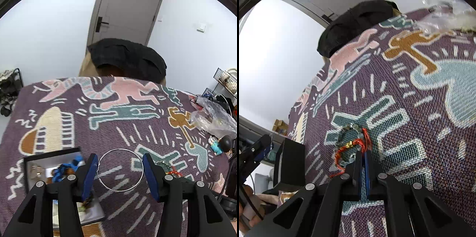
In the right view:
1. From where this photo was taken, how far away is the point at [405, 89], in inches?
Roughly 5.5 inches from the viewpoint.
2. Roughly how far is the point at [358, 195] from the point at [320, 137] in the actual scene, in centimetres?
Roughly 18.3 centimetres in a straight line.
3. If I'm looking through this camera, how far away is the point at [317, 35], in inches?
45.3 inches or so.
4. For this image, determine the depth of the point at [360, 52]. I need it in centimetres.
31.1 centimetres from the camera.
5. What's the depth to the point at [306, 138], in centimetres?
The depth is 28.3 centimetres.
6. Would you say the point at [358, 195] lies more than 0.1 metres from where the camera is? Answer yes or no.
no
